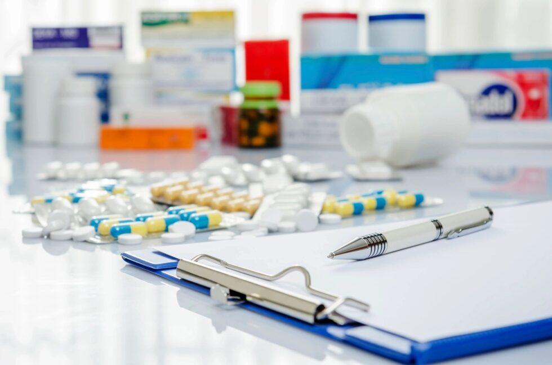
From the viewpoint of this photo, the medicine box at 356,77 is 50.4 inches away.
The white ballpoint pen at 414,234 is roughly 0.5 inches across.
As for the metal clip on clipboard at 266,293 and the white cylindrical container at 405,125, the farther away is the white cylindrical container.
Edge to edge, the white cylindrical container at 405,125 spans 2.9 inches.
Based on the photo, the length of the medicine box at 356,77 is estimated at 5.6 inches.
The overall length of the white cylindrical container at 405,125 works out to 4.7 inches.
